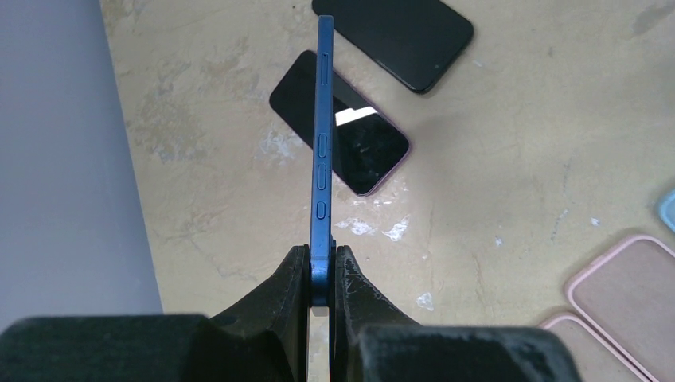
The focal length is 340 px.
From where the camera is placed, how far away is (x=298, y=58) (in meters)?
0.334

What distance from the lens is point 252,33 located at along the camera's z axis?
35.9cm

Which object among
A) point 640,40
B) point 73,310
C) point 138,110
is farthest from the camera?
point 138,110

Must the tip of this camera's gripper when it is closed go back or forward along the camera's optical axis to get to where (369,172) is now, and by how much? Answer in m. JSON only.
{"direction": "forward", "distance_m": 0.166}

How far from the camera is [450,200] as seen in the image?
0.985 feet

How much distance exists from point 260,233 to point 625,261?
32.6 cm

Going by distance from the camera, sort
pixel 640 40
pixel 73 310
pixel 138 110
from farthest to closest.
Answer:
1. pixel 138 110
2. pixel 73 310
3. pixel 640 40

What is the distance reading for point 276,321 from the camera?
0.228 ft

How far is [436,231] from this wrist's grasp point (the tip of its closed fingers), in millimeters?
183

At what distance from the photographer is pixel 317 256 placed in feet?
0.386

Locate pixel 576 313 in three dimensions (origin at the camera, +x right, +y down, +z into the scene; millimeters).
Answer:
(187, 95, 271)

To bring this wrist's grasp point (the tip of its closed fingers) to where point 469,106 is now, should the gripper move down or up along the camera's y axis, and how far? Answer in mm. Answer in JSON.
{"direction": "up", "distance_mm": 100}

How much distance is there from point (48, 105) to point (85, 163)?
7.4 cm

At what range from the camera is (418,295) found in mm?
317

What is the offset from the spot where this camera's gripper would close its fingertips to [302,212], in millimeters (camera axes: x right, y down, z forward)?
(-33, -6, 206)

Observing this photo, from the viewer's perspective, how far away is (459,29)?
27.9 centimetres

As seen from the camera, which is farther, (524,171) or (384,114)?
(384,114)

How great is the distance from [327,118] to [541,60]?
0.733 ft

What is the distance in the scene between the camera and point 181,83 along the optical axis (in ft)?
1.308

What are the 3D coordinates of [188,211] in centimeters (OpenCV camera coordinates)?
(-18.5, 2.0, 40.9)

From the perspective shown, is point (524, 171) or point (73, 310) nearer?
point (524, 171)

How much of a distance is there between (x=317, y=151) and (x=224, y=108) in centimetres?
28.7

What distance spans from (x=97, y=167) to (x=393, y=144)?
377mm

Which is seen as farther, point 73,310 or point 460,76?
point 73,310

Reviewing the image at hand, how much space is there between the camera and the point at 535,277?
281 millimetres

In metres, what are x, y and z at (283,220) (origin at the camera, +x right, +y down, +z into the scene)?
(-0.062, 0.028, 0.362)

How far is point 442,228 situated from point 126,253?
1.305ft
